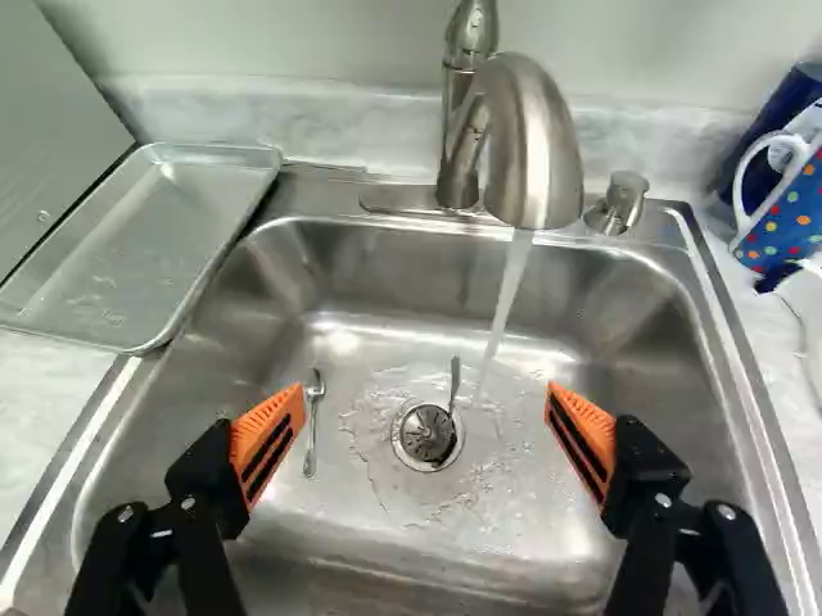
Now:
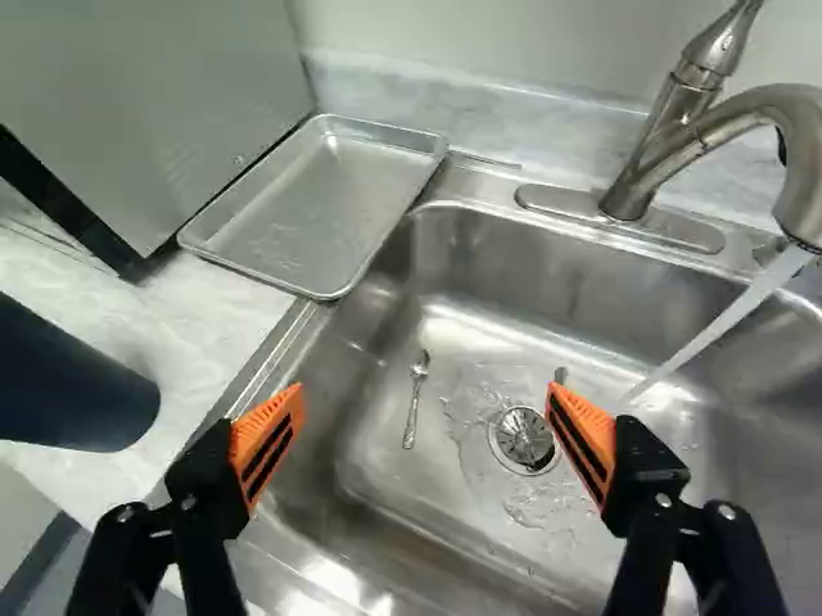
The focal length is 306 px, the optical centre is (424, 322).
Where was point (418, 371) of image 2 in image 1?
[312, 393]
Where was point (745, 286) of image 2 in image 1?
[579, 250]
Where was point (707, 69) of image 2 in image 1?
[470, 50]
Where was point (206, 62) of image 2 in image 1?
out of view
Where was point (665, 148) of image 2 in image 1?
[456, 136]
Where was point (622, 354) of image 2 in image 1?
[506, 332]
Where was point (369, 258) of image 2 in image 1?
[187, 298]
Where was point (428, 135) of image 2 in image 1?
[262, 150]
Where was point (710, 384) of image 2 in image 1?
[582, 343]
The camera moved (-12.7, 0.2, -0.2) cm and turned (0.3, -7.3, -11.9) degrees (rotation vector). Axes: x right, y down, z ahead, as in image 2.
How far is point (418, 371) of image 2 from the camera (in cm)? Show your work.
In image 1: (312, 393)
Lens distortion: small
With the camera's turn undone = (312, 393) rotated by (-0.3, 7.3, 11.9) degrees = (342, 372)
Parallax in x = 342 - 418 = -76 px
Pixels from centre = 342 - 424 = -82 px
Depth = (focal length * move right - pixels from centre * move ahead) / parallax = (306 * (-12.7) - (-82) * (-0.2)) / (-76) = (-3886.2 - 16.4) / (-76) = -3902.6 / (-76) = 51.4 cm
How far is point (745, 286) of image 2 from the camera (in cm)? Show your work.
In image 1: (579, 250)
Lens distortion: too large to triangulate
Estimated depth ~ 35.6 cm
